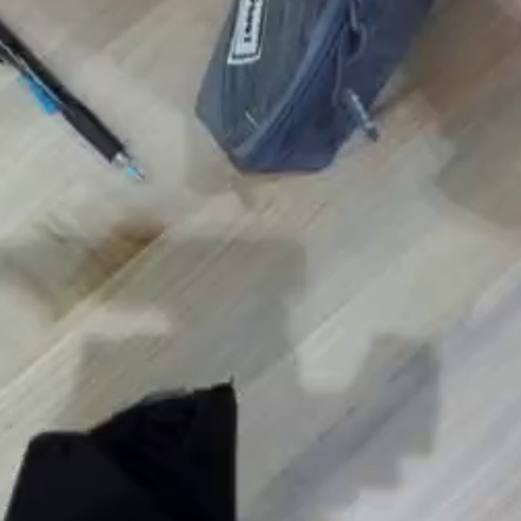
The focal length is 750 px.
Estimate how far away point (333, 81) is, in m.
0.33
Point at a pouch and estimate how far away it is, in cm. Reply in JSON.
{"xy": [304, 63], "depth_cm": 31.5}
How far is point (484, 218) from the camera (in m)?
0.42
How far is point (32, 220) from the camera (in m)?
0.38
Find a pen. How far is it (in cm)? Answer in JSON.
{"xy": [32, 71], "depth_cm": 37.2}
